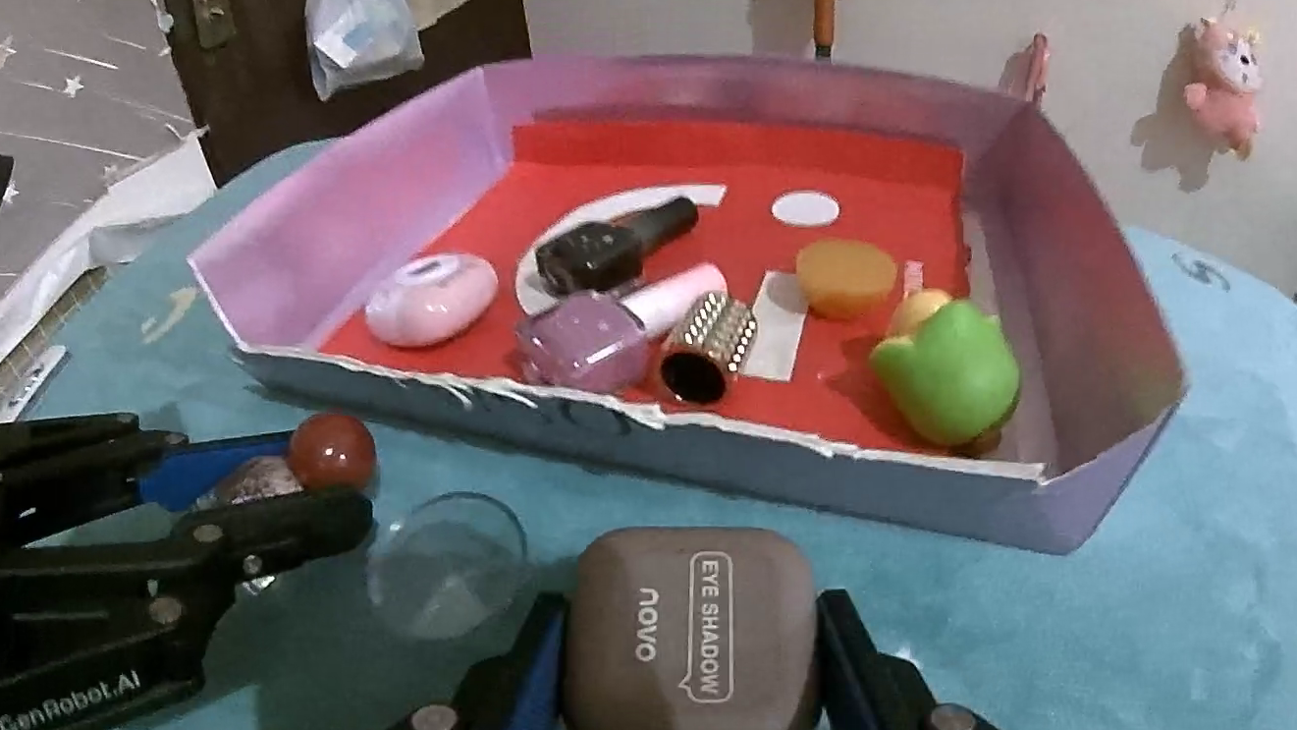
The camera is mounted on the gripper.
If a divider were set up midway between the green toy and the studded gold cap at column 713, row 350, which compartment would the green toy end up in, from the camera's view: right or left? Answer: Right
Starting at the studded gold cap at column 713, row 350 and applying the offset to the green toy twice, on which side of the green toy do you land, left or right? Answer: Right
